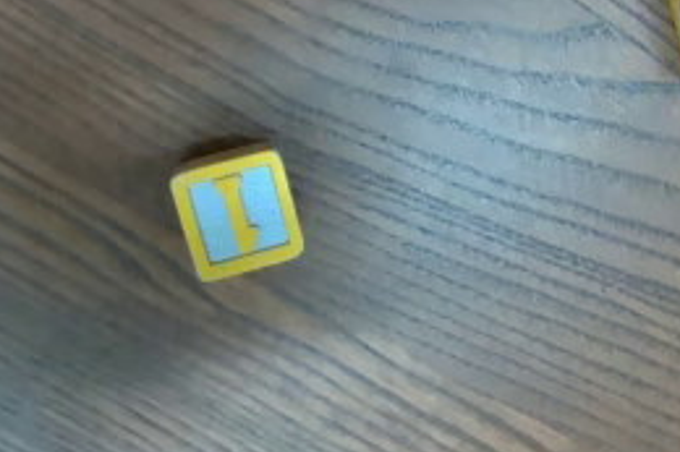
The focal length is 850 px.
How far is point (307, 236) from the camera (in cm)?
26.1
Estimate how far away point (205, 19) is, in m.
0.245
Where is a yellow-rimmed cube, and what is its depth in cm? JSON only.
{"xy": [231, 192], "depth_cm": 22.4}
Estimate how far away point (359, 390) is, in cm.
27.3
